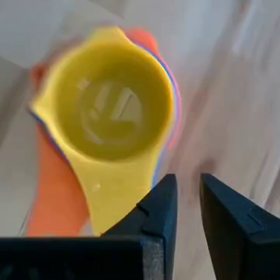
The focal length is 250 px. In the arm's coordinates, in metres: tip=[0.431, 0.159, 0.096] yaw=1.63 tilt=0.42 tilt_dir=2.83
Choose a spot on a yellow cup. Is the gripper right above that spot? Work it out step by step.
Yellow cup: pixel (107, 116)
Going straight down, the gripper lands at: (159, 167)
Error right in the picture ~ -0.041 m
Error up in the picture ~ 0.038 m
Picture right, in the arm's axes = (cos(yaw), sin(yaw)) = (cos(1.63), sin(1.63)) = (-0.059, 0.998)
Picture up, in the arm's axes = (-sin(yaw), cos(yaw)) = (-0.998, -0.059)
Move = error right * picture right + error up * picture up = -0.041 * (-0.059, 0.998) + 0.038 * (-0.998, -0.059) = (-0.036, -0.043) m
New position = tip + move = (0.431, 0.159) + (-0.036, -0.043) = (0.395, 0.116) m
Length of the move = sqrt((-0.036)**2 + (-0.043)**2) = 0.056 m
Lined up (within 0.02 m)? 0.056 >= 0.02, so no
